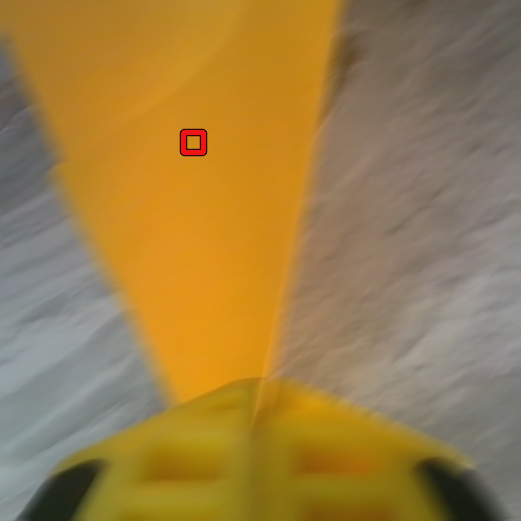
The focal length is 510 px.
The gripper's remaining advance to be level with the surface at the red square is 30 millimeters.
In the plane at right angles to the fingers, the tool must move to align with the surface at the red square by 13 millimeters to the left and 42 millimeters up.
